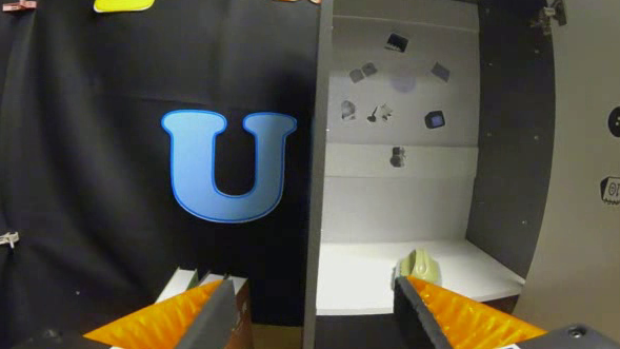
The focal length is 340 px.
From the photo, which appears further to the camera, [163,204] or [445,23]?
[163,204]

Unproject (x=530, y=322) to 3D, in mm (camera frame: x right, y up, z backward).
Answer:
(344, -287, -408)

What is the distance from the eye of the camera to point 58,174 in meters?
0.709

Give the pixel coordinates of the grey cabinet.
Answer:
(323, 161)

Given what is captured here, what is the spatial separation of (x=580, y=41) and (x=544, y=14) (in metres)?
0.111

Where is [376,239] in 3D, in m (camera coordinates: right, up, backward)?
(0.146, -0.168, -0.730)

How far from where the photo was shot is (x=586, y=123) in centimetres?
33.1

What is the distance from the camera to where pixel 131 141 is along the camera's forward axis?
753mm

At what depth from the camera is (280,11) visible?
0.756 metres

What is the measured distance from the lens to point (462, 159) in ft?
2.300

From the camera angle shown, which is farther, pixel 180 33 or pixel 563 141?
pixel 180 33

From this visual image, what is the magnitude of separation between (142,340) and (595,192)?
0.476m

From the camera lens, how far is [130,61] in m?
0.710

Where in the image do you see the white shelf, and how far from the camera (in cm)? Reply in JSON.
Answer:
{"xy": [370, 272], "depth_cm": 57.3}

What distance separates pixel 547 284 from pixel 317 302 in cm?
34.8

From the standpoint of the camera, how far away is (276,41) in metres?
0.768

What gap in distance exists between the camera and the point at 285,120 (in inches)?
31.51

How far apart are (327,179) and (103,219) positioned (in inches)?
23.58
